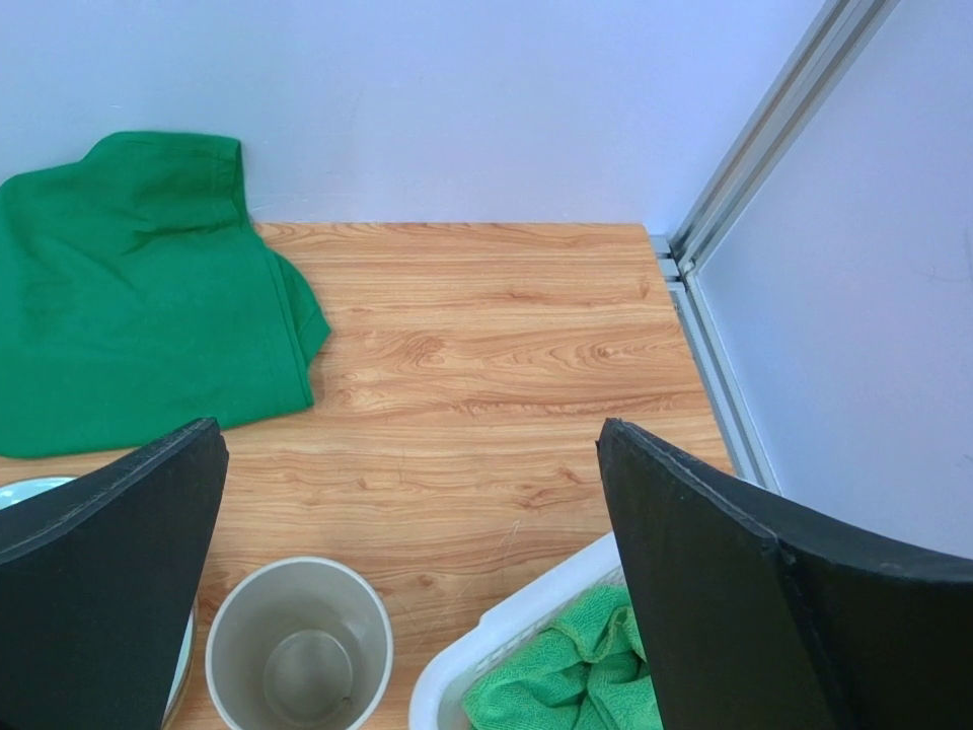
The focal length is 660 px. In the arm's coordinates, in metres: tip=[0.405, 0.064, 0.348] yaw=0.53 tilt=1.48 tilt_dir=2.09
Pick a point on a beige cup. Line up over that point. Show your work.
Beige cup: at (301, 657)
Spot straight below the gripper: (370, 648)
Gap right in the image ≈ -0.041 m
Gap up in the image ≈ 0.009 m
Image right, in the arm's axes = (cos(yaw), sin(yaw)) = (cos(0.53), sin(0.53)) = (0.863, 0.506)
Image up, in the arm's axes = (-sin(yaw), cos(yaw)) = (-0.506, 0.863)
Move = gap right · image right + gap up · image up = -0.041 · (0.863, 0.506) + 0.009 · (-0.506, 0.863) = (-0.040, -0.013) m
New position = tip + move = (0.405, 0.064) + (-0.040, -0.013) = (0.365, 0.051) m
Length of the move = √((-0.040)² + (-0.013)²) = 0.042 m
Lined up already (within 0.02 m)? 0.042 ≥ 0.02, so no
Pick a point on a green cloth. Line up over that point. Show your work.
Green cloth: at (95, 319)
Spot straight below the gripper: (370, 648)
Gap right in the image ≈ -0.219 m
Gap up in the image ≈ 0.236 m
Image right, in the arm's axes = (cos(yaw), sin(yaw)) = (cos(0.53), sin(0.53)) = (0.863, 0.506)
Image up, in the arm's axes = (-sin(yaw), cos(yaw)) = (-0.506, 0.863)
Move = gap right · image right + gap up · image up = -0.219 · (0.863, 0.506) + 0.236 · (-0.506, 0.863) = (-0.308, 0.093) m
New position = tip + move = (0.405, 0.064) + (-0.308, 0.093) = (0.097, 0.157) m
Length of the move = √((-0.308)² + 0.093²) = 0.322 m
Lined up already (within 0.02 m)? 0.322 ≥ 0.02, so no
